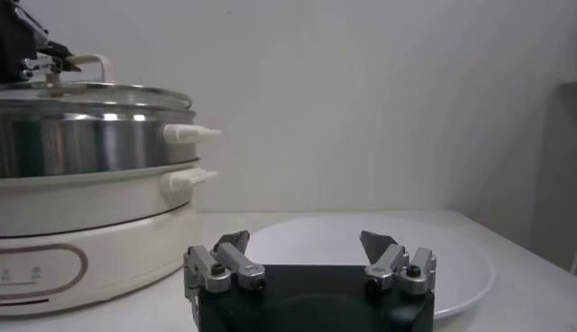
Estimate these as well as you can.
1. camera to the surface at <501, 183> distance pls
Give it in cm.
about 71.2 cm
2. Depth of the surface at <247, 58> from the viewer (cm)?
about 68.3 cm
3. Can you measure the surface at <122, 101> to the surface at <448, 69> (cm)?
about 66.9 cm
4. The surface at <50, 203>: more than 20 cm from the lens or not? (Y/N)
Y
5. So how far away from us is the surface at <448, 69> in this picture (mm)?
about 676 mm
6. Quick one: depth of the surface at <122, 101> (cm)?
about 33.3 cm
